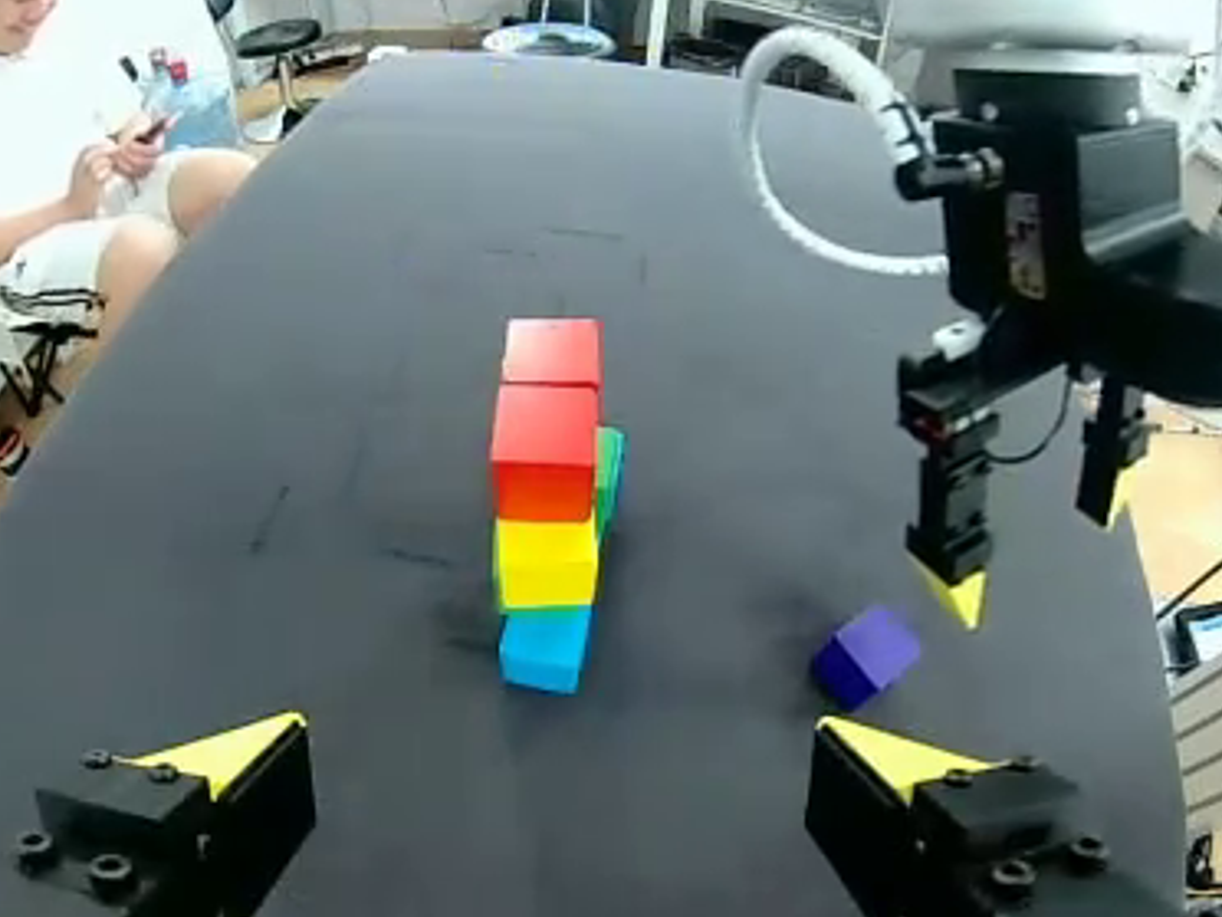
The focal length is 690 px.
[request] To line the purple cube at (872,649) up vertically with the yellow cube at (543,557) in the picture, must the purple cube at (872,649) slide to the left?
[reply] yes
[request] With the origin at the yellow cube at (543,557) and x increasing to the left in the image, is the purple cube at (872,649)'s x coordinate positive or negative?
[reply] negative
